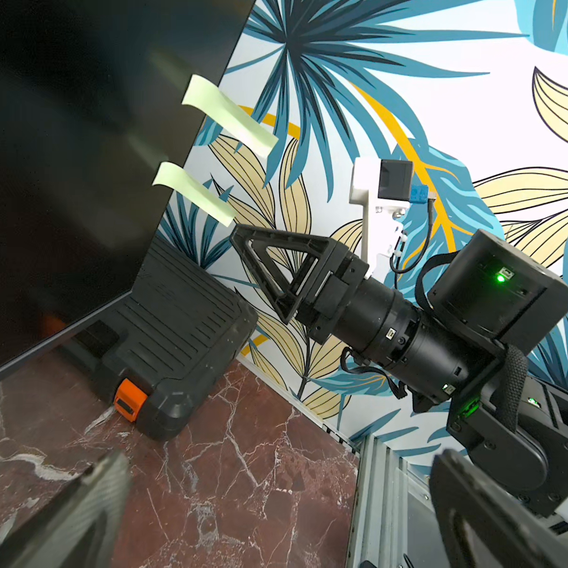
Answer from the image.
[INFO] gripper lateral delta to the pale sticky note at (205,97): left 51 mm
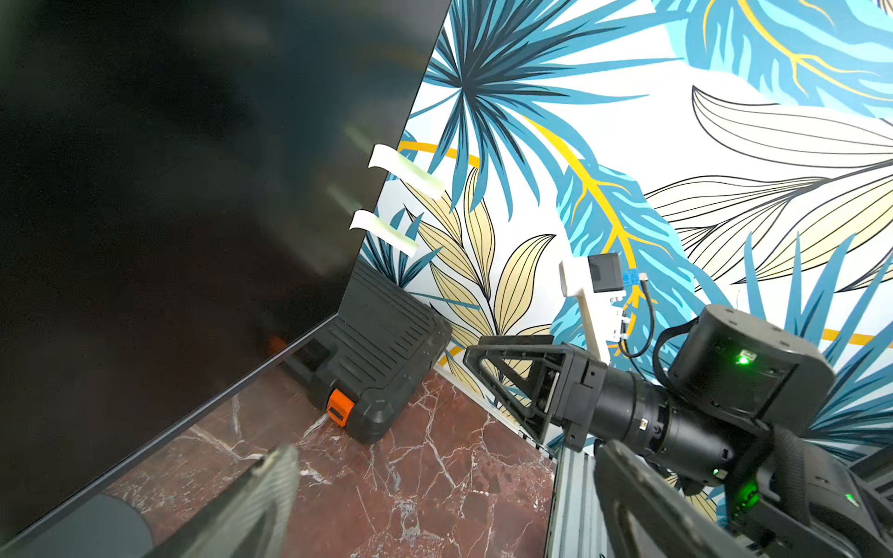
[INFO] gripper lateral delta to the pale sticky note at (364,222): left 80 mm
